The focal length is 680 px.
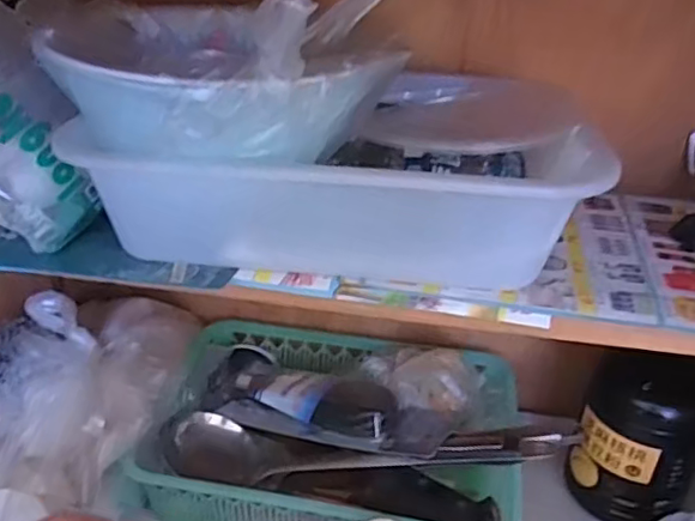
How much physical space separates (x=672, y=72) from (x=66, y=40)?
0.47 m

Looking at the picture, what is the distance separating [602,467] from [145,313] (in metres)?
0.44

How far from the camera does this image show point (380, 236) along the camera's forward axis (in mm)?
415

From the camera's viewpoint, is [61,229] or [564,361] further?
[564,361]

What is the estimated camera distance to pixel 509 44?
23.01 inches

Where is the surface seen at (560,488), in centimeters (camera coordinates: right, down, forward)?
(19.7, 21.2, 63.4)

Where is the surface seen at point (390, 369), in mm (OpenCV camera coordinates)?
(42, 108, 670)

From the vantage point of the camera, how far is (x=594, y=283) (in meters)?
0.43

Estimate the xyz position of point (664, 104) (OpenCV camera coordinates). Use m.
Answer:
(0.265, -0.130, 0.591)

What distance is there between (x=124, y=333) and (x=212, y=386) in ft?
0.42

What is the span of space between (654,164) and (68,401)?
0.54 m

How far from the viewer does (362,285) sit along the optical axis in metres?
0.42

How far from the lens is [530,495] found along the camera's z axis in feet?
2.11

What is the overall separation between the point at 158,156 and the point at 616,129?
40.8cm

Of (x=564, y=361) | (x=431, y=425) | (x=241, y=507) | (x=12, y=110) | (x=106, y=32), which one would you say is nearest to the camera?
(x=12, y=110)

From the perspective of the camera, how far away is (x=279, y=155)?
1.252 ft

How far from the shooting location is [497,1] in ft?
1.87

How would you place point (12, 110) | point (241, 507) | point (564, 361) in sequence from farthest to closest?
point (564, 361) → point (241, 507) → point (12, 110)

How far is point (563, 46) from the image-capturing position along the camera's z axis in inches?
22.77

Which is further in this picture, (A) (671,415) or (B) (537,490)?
(B) (537,490)

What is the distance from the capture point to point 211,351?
2.288 feet

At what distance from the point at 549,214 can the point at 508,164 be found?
0.09 m

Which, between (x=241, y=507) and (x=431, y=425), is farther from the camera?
(x=431, y=425)
